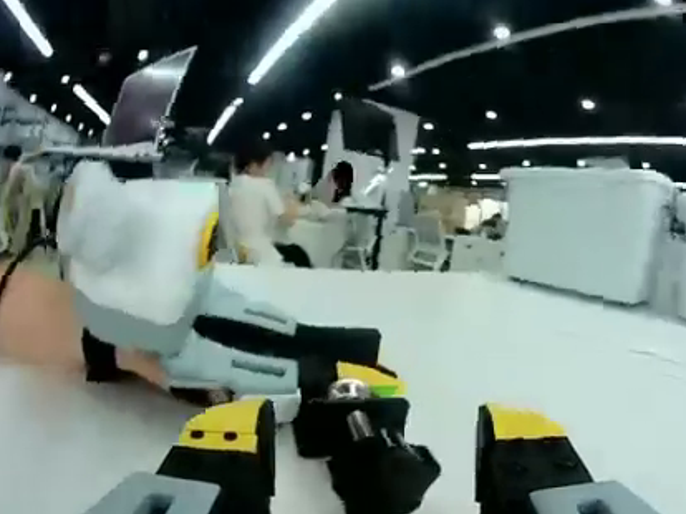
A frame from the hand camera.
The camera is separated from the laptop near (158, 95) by 25.0 inches.
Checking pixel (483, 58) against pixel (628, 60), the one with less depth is pixel (628, 60).
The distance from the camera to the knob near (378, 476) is 3.6 inches.
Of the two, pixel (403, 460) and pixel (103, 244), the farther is pixel (103, 244).
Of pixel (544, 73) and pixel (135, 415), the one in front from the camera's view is pixel (135, 415).
